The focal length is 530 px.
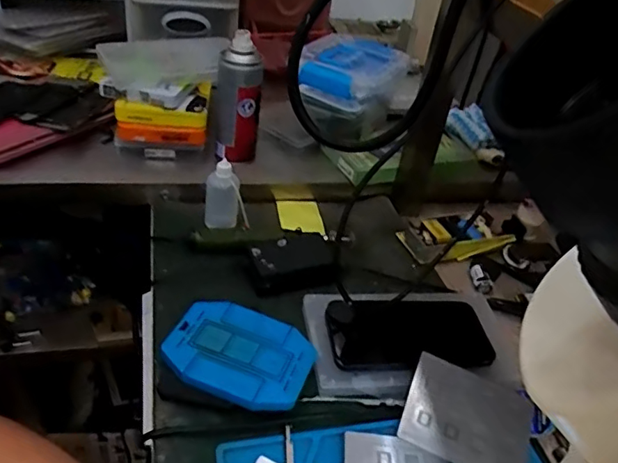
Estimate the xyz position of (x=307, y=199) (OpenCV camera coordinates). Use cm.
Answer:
(-0.2, -4.0, 65.9)

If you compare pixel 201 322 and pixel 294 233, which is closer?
pixel 201 322

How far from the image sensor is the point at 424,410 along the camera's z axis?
42.1 centimetres

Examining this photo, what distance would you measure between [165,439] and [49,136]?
40.5 cm

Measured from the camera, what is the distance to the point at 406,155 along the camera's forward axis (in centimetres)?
64.7

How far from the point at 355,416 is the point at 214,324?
0.463 feet

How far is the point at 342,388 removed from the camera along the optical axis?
438mm

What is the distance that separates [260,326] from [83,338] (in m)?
0.382

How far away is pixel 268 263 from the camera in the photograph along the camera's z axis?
516 mm

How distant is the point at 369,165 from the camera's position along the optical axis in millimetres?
672

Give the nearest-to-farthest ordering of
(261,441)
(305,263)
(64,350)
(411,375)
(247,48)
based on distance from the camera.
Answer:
(261,441), (411,375), (305,263), (247,48), (64,350)

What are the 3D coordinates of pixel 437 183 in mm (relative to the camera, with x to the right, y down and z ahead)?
(160, -60, 661)

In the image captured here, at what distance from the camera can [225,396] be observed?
1.339ft

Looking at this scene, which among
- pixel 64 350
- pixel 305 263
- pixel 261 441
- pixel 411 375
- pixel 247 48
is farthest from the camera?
pixel 64 350

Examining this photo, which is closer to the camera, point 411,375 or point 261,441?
point 261,441

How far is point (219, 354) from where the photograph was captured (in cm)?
43.2

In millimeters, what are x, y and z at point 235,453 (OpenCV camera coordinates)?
(-54, 162, 387)

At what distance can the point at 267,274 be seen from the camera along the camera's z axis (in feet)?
1.681

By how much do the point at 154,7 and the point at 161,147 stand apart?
25.7cm

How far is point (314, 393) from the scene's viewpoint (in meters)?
0.434

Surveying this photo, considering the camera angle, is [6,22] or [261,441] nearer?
[261,441]

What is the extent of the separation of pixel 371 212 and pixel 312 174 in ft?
0.291

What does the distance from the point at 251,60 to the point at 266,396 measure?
363 millimetres
